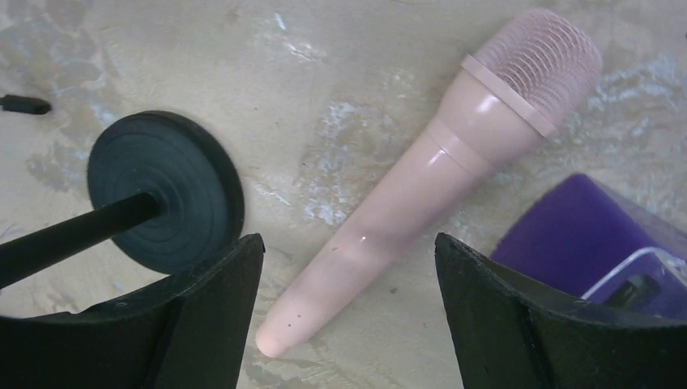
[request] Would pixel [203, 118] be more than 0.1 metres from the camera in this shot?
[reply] Yes.
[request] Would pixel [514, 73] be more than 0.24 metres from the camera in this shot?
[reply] No.
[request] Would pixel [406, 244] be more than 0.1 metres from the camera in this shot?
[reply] Yes.
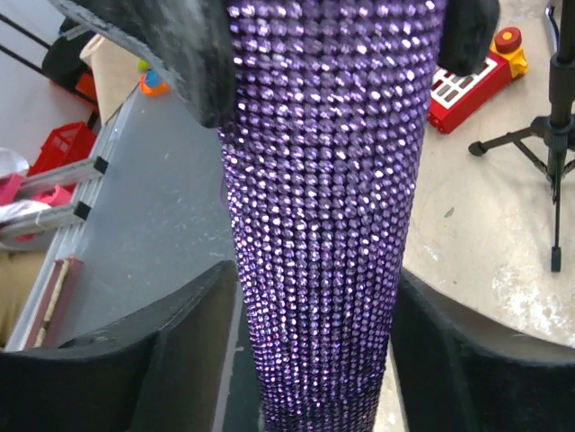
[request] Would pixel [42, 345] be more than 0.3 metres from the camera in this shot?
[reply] Yes.
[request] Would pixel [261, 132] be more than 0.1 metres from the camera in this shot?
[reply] No.
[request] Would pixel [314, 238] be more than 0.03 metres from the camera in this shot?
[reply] Yes.
